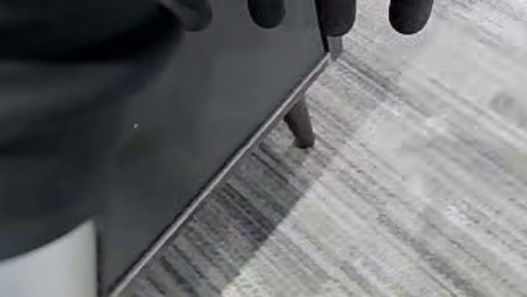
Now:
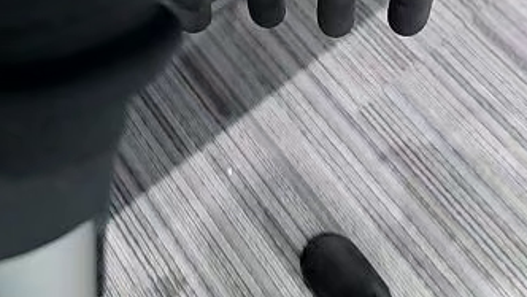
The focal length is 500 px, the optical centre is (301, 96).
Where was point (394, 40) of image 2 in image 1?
[301, 254]
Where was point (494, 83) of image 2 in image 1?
[411, 290]
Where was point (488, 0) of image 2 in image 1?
[390, 192]
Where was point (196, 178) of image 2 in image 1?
out of view
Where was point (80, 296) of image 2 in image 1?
on the gripper
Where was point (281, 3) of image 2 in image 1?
on the gripper
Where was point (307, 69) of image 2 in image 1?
out of view
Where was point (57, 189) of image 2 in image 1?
on the gripper
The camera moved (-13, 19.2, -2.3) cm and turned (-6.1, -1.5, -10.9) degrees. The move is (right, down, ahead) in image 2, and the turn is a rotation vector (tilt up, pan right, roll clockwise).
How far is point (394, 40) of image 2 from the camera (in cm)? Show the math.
Same point in image 1: (301, 254)
Lens distortion: small
Corrected for the turn = (301, 254) rotated by (6.1, 1.5, 10.9) degrees = (290, 196)
Disparity in y = 196 - 40 = 156 px
Pixels from centre = 196 - 96 = 100 px
Depth = (focal length * move down - pixels from centre * move ahead) / disparity = (500 * 19.2 - 100 * (-2.3)) / 156 = (9600 - (-230)) / 156 = 9830 / 156 = 63.0 cm
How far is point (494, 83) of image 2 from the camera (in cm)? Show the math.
Same point in image 1: (411, 290)
Lens distortion: small
Corrected for the turn = (411, 290) rotated by (6.1, 1.5, 10.9) degrees = (388, 250)
Disparity in y = 250 - 83 = 167 px
Pixels from centre = 250 - 96 = 154 px
Depth = (focal length * move down - pixels from centre * move ahead) / disparity = (500 * 19.2 - 154 * (-2.3)) / 167 = (9600 - (-354.2)) / 167 = 9954.2 / 167 = 59.6 cm
